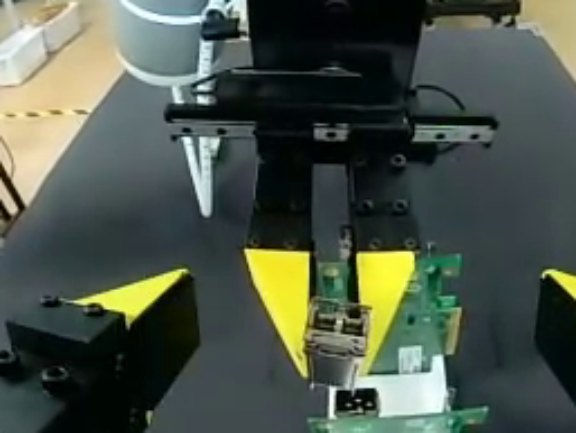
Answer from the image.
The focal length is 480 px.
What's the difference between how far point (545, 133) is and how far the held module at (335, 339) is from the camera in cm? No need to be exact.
35 cm
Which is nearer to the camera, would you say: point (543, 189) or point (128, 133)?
point (543, 189)
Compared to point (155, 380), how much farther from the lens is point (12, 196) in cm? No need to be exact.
147 cm
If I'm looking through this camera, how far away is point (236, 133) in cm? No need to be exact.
19 cm
